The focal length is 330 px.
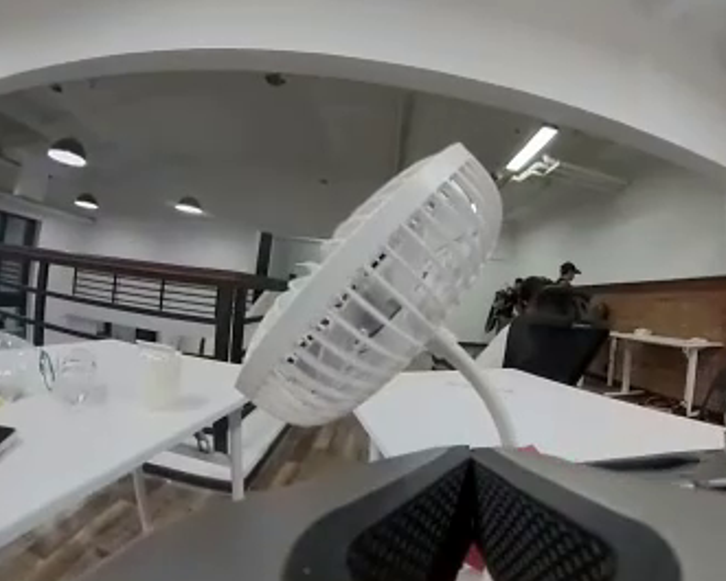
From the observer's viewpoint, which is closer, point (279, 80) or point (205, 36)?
point (205, 36)

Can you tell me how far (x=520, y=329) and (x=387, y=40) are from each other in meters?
1.558

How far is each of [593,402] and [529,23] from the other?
2.037 meters

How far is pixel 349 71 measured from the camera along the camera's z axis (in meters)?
1.570

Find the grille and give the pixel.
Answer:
(382, 281)

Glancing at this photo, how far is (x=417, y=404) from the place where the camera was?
25.19 inches

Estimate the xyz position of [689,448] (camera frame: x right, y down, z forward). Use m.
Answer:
(0.490, 0.266, 0.324)

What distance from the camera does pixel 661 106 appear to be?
52.19 inches

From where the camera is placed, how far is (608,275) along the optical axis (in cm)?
346.6

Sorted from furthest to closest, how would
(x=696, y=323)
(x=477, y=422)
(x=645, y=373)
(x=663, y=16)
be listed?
(x=645, y=373) > (x=696, y=323) > (x=663, y=16) > (x=477, y=422)

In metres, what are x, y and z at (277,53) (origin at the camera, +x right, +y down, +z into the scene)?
(-0.500, -1.185, 1.512)

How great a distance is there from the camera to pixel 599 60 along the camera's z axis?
136.5cm

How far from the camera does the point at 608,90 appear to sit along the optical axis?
1.358m

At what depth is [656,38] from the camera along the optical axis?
131.9cm

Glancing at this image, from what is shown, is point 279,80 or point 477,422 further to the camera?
point 279,80

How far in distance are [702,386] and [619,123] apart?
2609 millimetres

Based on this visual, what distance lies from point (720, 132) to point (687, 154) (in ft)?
1.504

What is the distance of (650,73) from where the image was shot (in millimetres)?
1333
